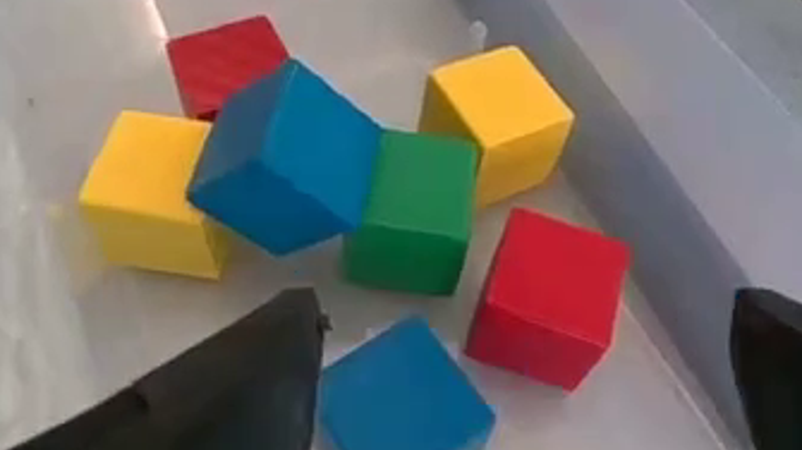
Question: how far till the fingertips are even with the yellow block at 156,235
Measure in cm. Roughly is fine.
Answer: 8 cm

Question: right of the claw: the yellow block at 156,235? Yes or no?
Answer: no

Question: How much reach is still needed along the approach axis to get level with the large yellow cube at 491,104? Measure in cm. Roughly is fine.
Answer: 11 cm

